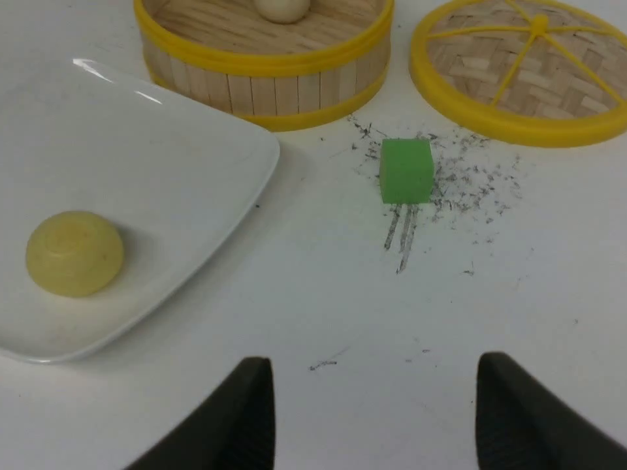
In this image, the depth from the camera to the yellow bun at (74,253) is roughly 33 centimeters.
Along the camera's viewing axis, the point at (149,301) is 34 centimeters out.
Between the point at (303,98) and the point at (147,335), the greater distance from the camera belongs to the point at (303,98).
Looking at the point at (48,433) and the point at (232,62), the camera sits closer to the point at (48,433).
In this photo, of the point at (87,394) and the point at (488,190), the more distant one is the point at (488,190).
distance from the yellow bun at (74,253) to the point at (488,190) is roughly 27 centimeters
